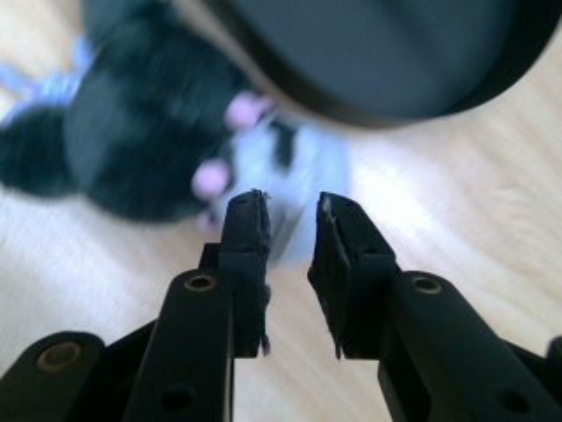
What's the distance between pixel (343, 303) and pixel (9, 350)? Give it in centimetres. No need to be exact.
14
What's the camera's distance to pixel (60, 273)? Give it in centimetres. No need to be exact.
15
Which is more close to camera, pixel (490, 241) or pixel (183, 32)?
pixel (183, 32)
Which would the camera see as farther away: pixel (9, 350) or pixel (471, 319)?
pixel (9, 350)
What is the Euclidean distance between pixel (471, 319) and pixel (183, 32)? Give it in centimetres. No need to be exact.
12
